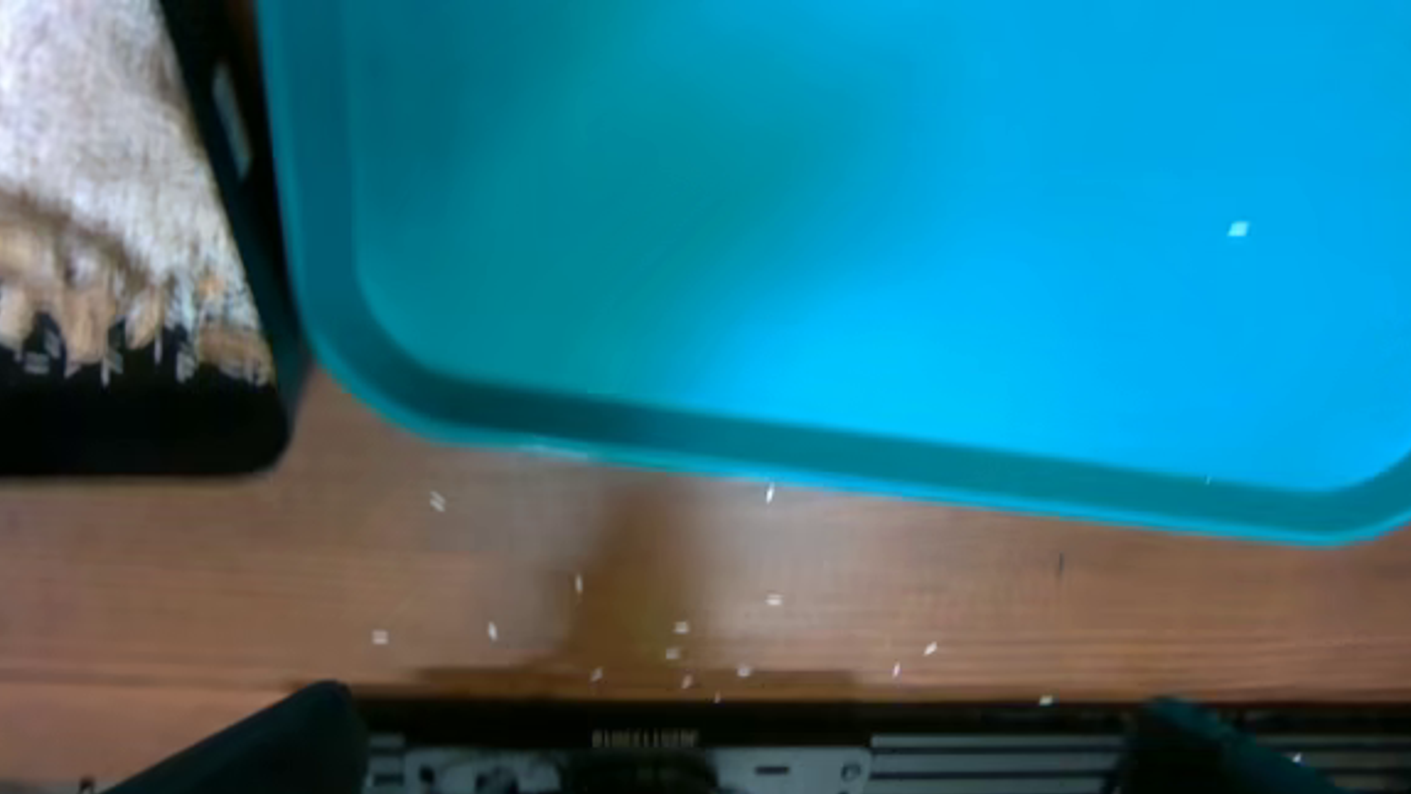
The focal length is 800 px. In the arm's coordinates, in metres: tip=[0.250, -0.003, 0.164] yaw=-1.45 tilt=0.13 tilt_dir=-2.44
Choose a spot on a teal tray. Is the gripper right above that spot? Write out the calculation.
Teal tray: pixel (1065, 259)
Where the gripper would land: (704, 252)
Offset right in the image ≈ 0.111 m
Offset up in the image ≈ -0.004 m
Image right, in the arm's axes = (cos(yaw), sin(yaw)) = (cos(-1.45), sin(-1.45)) = (0.121, -0.993)
Image up, in the arm's axes = (-sin(yaw), cos(yaw)) = (0.993, 0.121)
Move = offset right × image right + offset up × image up = 0.111 × (0.121, -0.993) + (-0.004) × (0.993, 0.121) = (0.009, -0.111) m
Goal = tip + move = (0.250, -0.003) + (0.009, -0.111) = (0.259, -0.114) m
Distance to move = √(0.009² + (-0.111)²) = 0.111 m
Lined up (within 0.02 m)? 0.111 ≥ 0.02, so no
